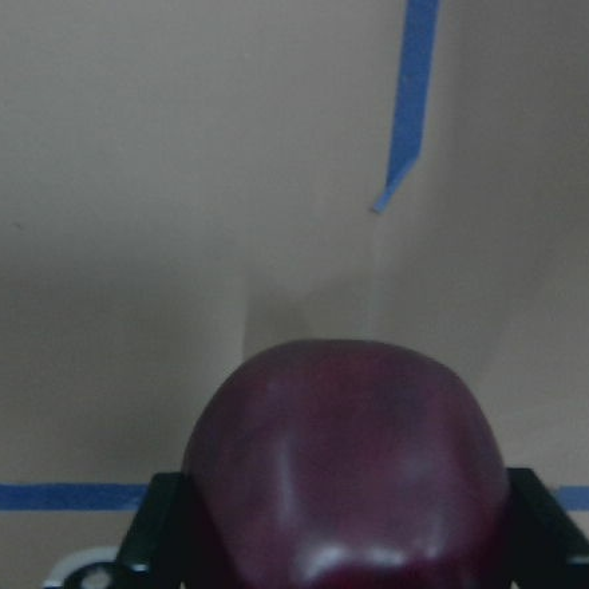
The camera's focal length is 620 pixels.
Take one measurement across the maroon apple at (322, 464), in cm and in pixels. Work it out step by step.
Actual span ≈ 7.5 cm
Edges: (184, 464), (502, 464)
Span in pixels = 502 − 184 = 318 px
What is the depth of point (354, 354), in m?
0.161
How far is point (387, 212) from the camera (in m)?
0.196
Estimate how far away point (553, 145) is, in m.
0.197
